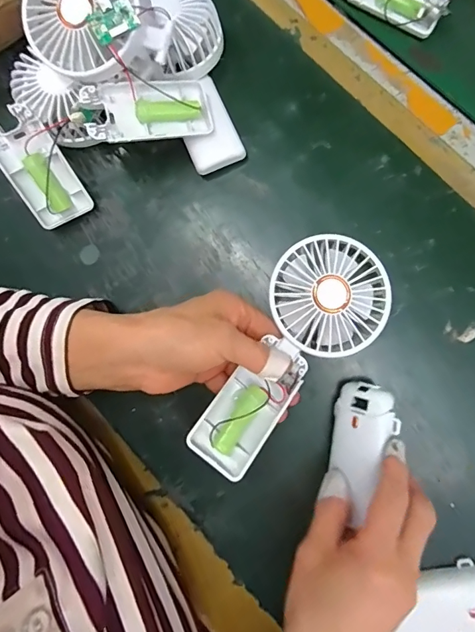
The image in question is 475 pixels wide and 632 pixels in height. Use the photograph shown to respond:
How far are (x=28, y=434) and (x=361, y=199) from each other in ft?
0.928

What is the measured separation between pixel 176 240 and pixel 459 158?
0.249 meters

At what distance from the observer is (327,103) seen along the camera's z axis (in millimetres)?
339

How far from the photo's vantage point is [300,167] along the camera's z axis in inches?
13.46

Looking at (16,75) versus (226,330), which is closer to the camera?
(226,330)

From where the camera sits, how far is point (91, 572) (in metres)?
0.245

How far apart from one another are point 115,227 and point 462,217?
0.291m

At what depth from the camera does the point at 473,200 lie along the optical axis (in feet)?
1.071

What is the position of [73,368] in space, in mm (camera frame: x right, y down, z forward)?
(-102, 30, 287)

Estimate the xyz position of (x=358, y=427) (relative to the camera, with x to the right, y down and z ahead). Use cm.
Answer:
(8.8, 7.7, 31.2)

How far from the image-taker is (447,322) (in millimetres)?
333

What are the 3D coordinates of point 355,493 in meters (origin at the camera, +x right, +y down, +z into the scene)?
(0.081, 0.116, 0.303)

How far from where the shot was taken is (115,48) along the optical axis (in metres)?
0.268

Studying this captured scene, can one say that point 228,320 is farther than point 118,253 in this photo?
No

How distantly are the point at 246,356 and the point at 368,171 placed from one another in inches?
7.33

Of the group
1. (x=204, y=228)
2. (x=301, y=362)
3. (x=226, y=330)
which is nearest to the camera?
(x=226, y=330)

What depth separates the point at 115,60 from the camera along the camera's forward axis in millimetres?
274

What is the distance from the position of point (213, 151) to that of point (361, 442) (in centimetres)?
24.8

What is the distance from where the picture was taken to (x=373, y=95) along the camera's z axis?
33.1 centimetres

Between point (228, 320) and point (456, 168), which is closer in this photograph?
point (228, 320)

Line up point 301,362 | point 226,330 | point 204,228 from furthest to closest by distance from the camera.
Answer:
point 204,228 > point 301,362 > point 226,330

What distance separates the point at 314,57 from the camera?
341 millimetres
